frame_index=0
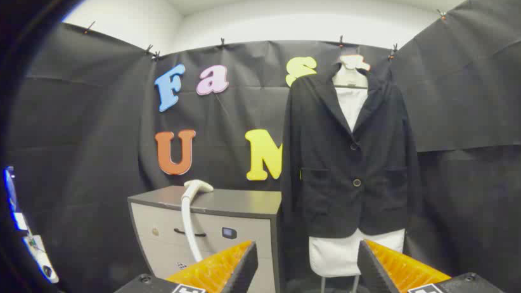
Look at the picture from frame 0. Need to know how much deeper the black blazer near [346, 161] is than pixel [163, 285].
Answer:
by 51.0 centimeters
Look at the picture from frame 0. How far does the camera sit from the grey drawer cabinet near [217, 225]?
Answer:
About 53.2 centimeters.
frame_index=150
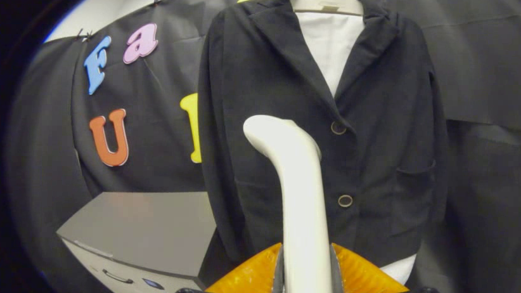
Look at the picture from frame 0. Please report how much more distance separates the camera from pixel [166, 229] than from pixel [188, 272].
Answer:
My estimate is 47.3 centimeters.
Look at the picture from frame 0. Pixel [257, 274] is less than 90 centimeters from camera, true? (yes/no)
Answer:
yes
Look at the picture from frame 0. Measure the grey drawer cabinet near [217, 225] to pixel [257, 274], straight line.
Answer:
I get 22.0 centimeters.
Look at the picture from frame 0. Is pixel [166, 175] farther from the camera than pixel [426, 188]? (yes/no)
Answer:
yes
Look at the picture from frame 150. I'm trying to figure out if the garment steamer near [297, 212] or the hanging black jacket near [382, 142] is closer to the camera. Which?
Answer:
The garment steamer, by the look of it.
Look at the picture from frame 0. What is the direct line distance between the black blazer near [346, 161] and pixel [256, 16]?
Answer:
~152.3 centimeters
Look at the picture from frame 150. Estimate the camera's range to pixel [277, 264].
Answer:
10.2 centimeters from the camera.
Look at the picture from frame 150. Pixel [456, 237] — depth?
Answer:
It's about 38.7 centimeters away.
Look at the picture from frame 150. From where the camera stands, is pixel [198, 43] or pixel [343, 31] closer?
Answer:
Pixel [343, 31] is closer to the camera.
